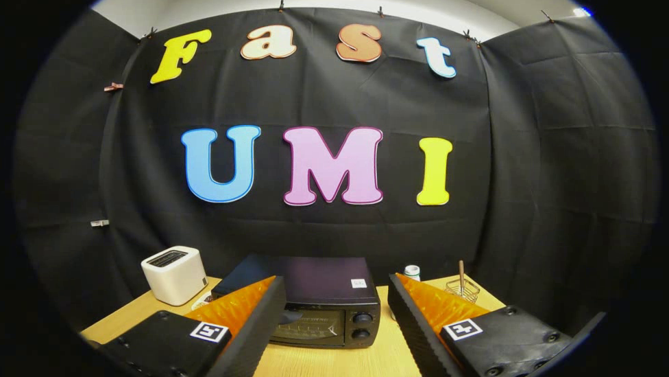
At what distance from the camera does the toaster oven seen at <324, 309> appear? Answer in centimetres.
34.9 cm
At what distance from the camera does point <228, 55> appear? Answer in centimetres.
72.7 cm
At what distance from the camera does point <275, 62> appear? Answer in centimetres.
76.1 cm
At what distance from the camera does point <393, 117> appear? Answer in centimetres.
83.5 cm
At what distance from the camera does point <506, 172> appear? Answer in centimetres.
84.5 cm
